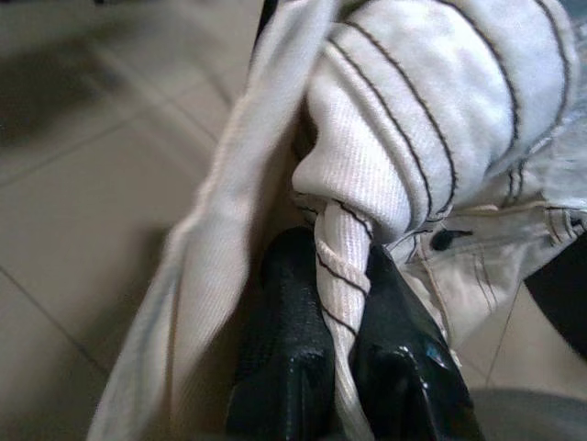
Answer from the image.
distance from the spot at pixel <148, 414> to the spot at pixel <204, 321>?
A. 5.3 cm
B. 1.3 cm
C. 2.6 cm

C. 2.6 cm

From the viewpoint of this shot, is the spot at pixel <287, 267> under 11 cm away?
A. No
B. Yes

B. Yes

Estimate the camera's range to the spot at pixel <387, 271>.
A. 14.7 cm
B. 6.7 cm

B. 6.7 cm

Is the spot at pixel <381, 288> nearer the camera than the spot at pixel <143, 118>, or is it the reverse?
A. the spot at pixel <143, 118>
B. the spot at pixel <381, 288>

B. the spot at pixel <381, 288>

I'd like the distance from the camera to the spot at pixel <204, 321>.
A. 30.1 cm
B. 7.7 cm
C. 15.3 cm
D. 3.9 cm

B. 7.7 cm

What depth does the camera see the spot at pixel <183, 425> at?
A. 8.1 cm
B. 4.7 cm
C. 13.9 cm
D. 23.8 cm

A. 8.1 cm

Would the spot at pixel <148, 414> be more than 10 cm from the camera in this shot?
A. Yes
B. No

B. No

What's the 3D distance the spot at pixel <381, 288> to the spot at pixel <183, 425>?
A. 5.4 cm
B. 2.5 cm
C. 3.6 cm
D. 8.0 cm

A. 5.4 cm

